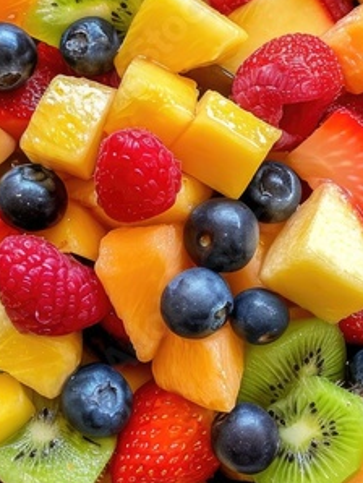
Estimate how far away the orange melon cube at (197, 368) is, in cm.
26.2
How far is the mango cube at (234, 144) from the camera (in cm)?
25.9
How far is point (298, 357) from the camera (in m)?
0.273
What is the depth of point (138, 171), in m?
0.249
